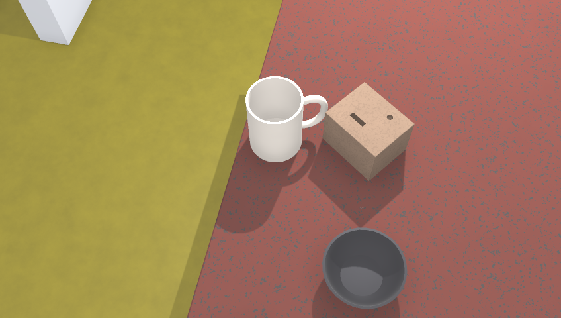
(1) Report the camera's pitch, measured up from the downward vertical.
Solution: 29 degrees.
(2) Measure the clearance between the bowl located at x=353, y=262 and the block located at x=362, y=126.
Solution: 8 cm.
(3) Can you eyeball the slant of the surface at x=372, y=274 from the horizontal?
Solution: 0 degrees.
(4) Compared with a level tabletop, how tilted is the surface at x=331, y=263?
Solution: 57 degrees.
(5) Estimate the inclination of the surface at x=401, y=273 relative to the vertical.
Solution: 22 degrees.
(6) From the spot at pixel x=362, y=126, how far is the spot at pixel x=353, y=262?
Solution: 18 cm.
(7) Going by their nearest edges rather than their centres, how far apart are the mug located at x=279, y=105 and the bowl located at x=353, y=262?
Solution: 14 cm.
